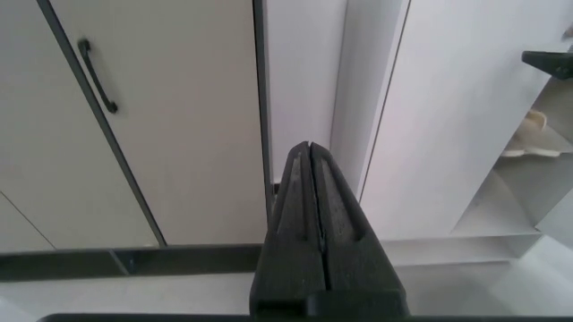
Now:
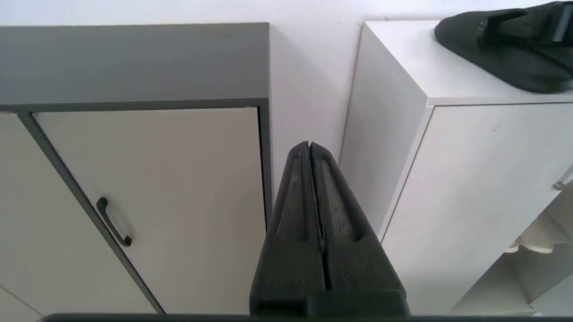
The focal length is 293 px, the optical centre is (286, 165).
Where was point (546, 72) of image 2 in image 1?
out of view
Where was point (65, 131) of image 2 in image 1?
out of view
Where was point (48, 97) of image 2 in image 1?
out of view
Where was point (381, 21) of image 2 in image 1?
out of view
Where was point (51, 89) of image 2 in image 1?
out of view
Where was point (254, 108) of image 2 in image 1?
out of view
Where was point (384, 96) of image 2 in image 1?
out of view
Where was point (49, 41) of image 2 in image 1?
out of view
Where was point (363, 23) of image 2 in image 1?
out of view
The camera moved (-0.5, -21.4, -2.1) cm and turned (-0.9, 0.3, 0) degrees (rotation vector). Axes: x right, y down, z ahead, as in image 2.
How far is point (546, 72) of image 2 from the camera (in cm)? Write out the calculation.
In image 1: out of view, so can't triangulate
Depth ~ 29.2 cm
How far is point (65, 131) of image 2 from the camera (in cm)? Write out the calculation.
In image 1: out of view, so can't triangulate
Depth ~ 29.4 cm
